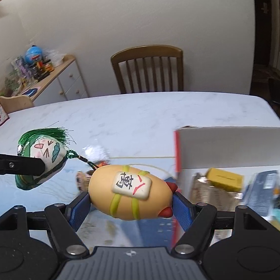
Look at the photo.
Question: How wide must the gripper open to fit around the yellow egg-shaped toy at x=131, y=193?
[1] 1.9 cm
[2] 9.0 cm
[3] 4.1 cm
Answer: 3

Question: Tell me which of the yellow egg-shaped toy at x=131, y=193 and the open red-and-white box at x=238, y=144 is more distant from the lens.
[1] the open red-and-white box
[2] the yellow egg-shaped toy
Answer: 1

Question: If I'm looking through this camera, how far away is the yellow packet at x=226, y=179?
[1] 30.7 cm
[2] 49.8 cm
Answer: 1

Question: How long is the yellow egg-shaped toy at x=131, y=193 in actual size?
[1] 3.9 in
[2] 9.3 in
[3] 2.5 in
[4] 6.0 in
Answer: 3

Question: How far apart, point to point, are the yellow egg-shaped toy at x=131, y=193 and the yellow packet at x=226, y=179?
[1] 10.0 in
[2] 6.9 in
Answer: 1

